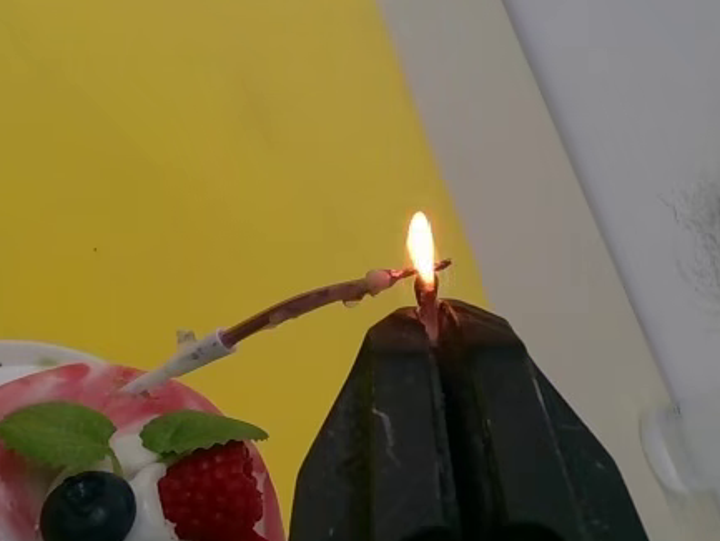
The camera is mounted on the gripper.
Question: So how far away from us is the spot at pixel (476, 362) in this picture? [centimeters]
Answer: 7.5 centimeters or so.

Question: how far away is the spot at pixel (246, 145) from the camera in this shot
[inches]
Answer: It's 11.9 inches away.

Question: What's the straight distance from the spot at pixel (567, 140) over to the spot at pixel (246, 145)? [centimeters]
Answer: Around 48.5 centimeters, point to point.

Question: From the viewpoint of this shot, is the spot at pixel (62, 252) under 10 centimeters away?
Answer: no

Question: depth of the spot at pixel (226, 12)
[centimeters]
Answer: About 33.6 centimeters from the camera.

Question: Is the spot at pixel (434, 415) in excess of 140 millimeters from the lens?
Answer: no

